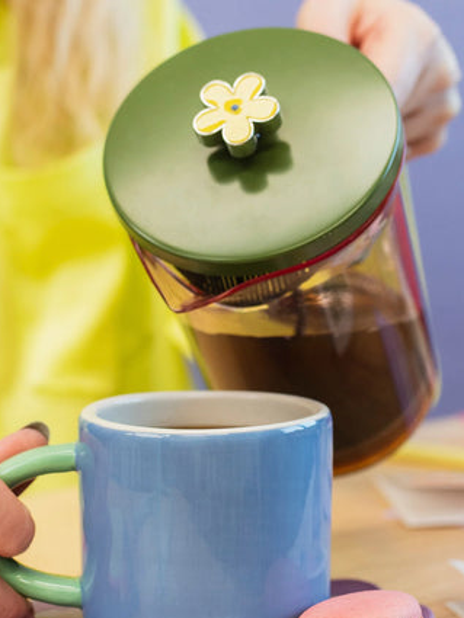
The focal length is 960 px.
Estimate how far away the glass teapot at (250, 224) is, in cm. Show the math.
Opposite edges: (199, 42), (402, 446)
Physical size: about 19.7 cm
Size in pixels = sqrt((402 - 199)^2 + (446 - 42)^2) = 452 px
Depth = focal length * physical size / size in pixels = 960 * 19.7 / 452 = 41.8 cm
